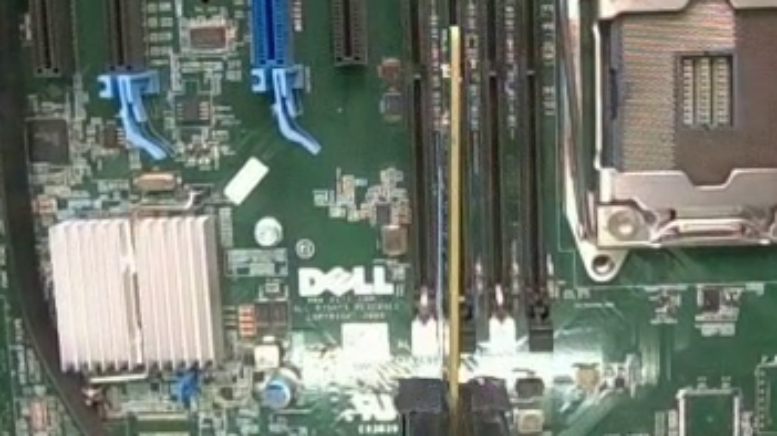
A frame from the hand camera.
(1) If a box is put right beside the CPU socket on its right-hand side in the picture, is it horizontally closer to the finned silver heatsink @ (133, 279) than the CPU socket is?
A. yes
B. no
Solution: B
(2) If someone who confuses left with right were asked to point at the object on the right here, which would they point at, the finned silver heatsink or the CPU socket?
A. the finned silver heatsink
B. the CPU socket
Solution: A
